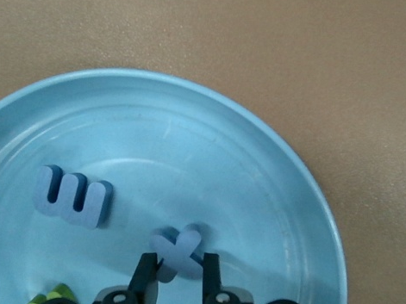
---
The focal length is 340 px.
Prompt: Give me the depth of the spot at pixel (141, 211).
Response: The estimated depth of the spot at pixel (141, 211) from the camera is 16.6 centimetres.

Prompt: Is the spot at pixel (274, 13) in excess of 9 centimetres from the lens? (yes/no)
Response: yes

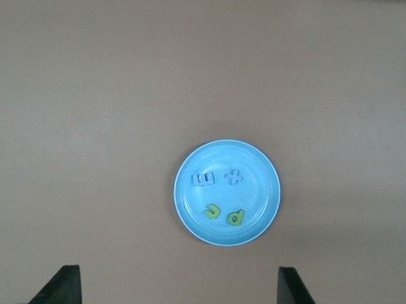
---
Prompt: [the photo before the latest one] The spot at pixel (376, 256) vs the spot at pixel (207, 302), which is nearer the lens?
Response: Between the spot at pixel (207, 302) and the spot at pixel (376, 256), the nearer to the camera turns out to be the spot at pixel (207, 302).

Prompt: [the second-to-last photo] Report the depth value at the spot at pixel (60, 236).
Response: The spot at pixel (60, 236) lies at roughly 16.9 centimetres from the camera.

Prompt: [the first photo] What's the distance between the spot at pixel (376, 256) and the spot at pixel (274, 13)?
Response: In the real scene, the spot at pixel (376, 256) and the spot at pixel (274, 13) are separated by 13.1 centimetres, point to point.

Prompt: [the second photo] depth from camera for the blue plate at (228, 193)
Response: In camera coordinates, the blue plate at (228, 193) has a depth of 64.4 centimetres.

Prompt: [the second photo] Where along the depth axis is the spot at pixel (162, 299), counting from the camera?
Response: The camera sees the spot at pixel (162, 299) at a depth of 64.1 centimetres.

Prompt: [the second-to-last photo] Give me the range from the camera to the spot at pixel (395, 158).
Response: The depth of the spot at pixel (395, 158) is 16.3 centimetres.

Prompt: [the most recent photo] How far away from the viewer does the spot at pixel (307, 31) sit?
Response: Measured from the camera, the spot at pixel (307, 31) is 66.6 centimetres away.

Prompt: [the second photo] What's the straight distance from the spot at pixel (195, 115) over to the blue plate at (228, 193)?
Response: The direct distance between the spot at pixel (195, 115) and the blue plate at (228, 193) works out to 16.3 centimetres.

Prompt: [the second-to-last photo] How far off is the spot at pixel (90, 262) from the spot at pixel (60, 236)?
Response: A string stretched from the spot at pixel (60, 236) to the spot at pixel (90, 262) would measure 2.0 centimetres.

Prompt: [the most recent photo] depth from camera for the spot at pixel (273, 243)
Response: The spot at pixel (273, 243) has a depth from the camera of 65.0 centimetres.

